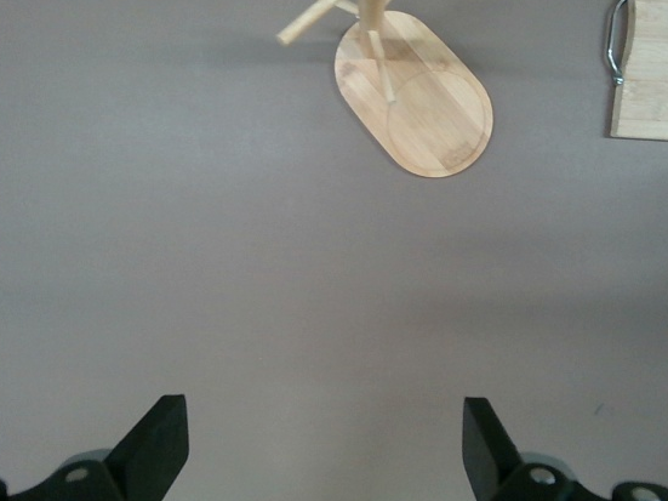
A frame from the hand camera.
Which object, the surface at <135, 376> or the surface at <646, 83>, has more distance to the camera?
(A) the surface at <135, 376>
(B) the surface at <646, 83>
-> (A)
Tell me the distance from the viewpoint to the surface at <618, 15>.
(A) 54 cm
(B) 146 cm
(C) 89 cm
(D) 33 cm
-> (A)
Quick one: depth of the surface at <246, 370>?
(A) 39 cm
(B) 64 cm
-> (B)
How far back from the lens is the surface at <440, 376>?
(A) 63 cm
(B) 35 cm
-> (A)
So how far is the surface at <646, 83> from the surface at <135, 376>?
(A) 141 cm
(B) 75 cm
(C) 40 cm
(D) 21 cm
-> (B)
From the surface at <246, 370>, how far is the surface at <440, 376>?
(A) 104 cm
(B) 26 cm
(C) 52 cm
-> (B)
